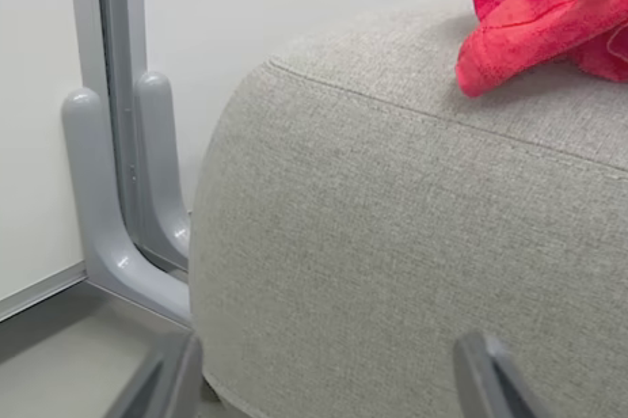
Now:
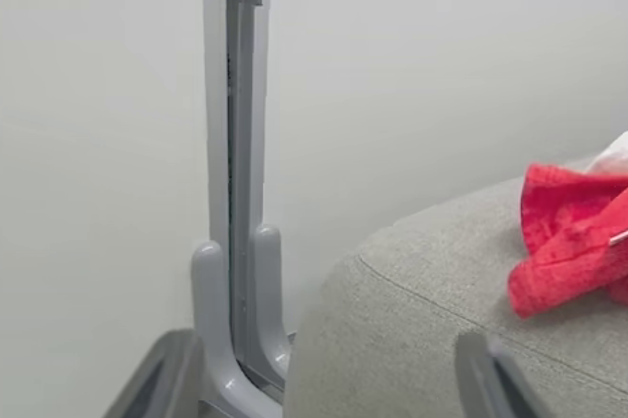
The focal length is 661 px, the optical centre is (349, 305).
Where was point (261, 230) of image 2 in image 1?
[146, 79]
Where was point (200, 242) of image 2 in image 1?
[71, 90]
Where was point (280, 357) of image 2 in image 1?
[180, 233]
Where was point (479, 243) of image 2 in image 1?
[420, 32]
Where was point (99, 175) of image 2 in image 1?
out of view
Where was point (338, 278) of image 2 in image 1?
[245, 90]
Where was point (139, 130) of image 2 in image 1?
out of view
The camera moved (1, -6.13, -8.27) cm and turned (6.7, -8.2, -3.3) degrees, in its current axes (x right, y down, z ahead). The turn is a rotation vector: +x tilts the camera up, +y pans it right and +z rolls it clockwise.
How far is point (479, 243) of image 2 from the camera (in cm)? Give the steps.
Match in image 1: (420, 32)
Lens distortion: small
With the camera's turn undone = (420, 32) rotated by (-6.7, 8.2, 3.3) degrees = (526, 120)
Parallax in y = 120 - 243 = -123 px
Pixels from centre = 120 - 305 = -185 px
Depth = (focal length × move down - pixels from centre × move ahead) / parallax = (661 × (-6.13) - (-185) × (-8.27)) / (-123) = (-4051.93 - 1529.95) / (-123) = -5581.88 / (-123) = 45.4 cm
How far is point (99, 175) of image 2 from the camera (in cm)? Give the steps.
Match in image 1: out of view, so can't triangulate
Estimated depth ≈ 56.8 cm
